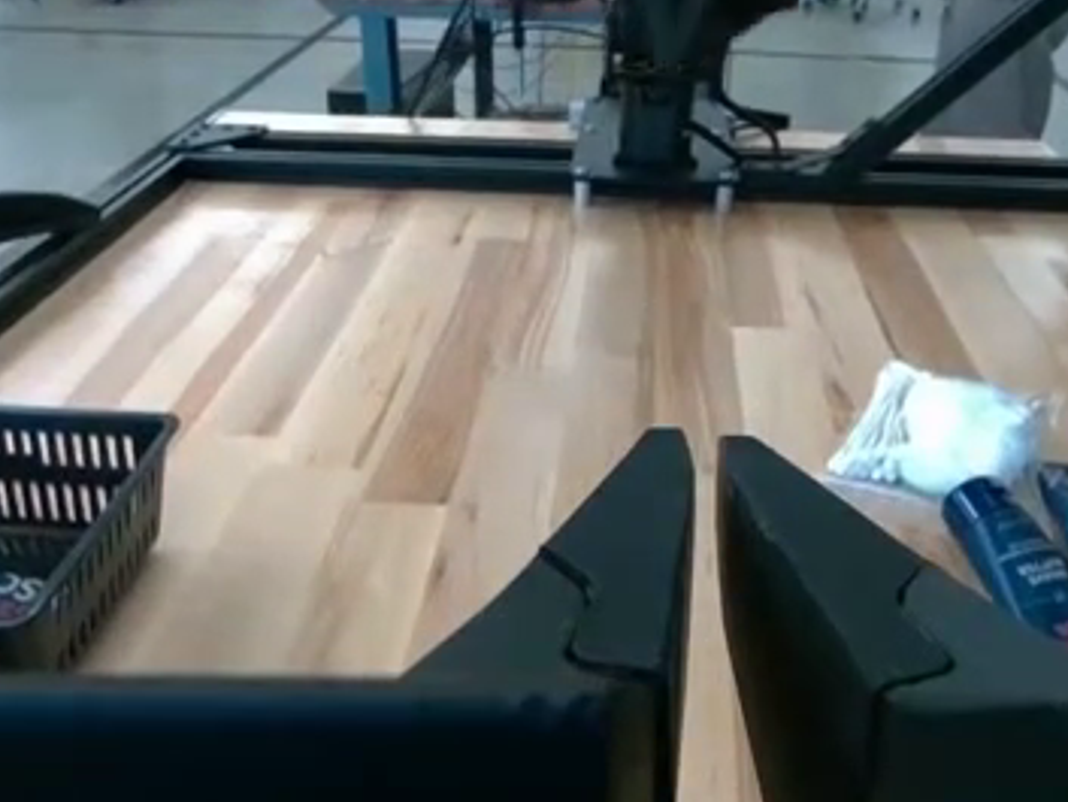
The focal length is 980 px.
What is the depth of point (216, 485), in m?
0.432
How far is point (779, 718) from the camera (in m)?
0.080
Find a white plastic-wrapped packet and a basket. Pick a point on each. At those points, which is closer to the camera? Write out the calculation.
White plastic-wrapped packet: pixel (945, 434), depth: about 43.9 cm
Basket: pixel (16, 491), depth: about 38.9 cm
Depths: 38.9 < 43.9
Closer: basket
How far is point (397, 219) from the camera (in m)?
0.703
